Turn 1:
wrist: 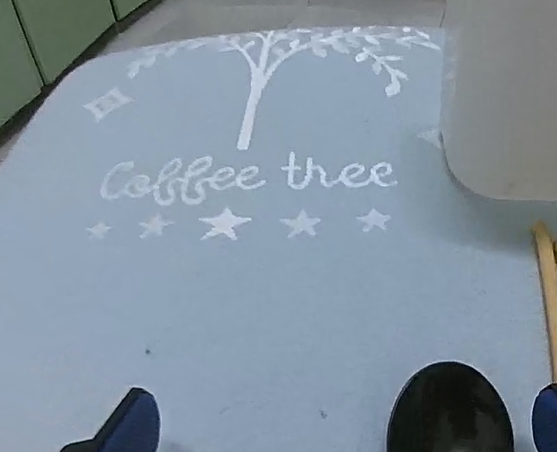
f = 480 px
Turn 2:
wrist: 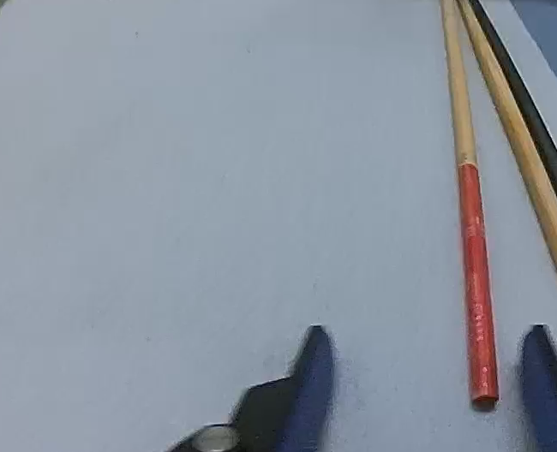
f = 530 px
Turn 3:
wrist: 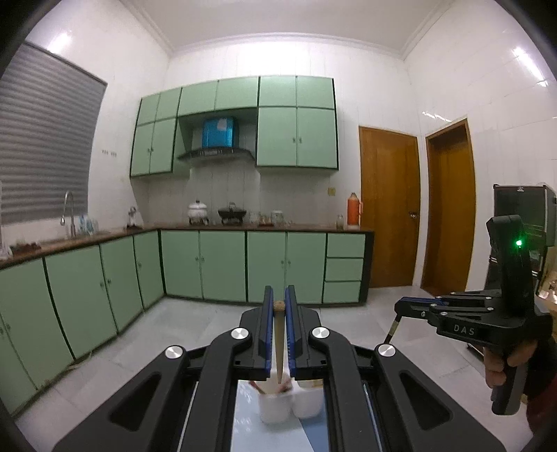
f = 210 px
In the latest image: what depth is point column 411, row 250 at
247.3 cm
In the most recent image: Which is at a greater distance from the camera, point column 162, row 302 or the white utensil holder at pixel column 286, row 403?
point column 162, row 302
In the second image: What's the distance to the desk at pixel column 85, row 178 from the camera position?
18.3 cm
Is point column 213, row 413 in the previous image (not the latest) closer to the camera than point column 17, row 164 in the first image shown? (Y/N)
Y
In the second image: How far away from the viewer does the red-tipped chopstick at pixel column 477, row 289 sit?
13.2 cm
